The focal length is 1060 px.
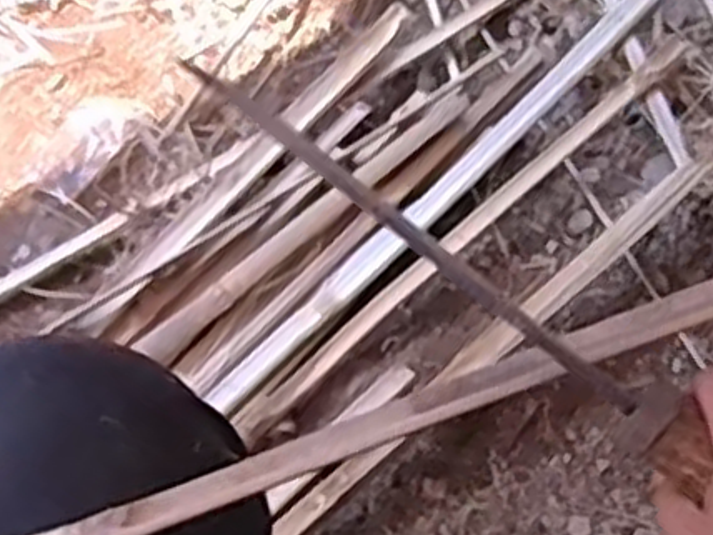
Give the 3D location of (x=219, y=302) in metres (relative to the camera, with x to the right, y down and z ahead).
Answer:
(-0.114, 0.034, 0.950)

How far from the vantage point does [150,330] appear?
3.105 feet

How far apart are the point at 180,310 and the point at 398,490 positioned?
250 millimetres

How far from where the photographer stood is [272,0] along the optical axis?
1.189m

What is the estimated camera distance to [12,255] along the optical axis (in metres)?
1.043

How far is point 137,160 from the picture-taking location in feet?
3.531

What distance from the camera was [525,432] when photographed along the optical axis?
873 mm

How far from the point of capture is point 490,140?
39.23 inches

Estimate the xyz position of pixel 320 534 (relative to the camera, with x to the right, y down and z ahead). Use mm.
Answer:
(-27, 217, 854)

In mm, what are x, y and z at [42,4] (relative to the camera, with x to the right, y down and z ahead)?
(-320, -270, 1223)

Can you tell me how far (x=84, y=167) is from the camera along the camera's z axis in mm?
1080

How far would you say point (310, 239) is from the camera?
38.28 inches

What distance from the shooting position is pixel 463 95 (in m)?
1.044
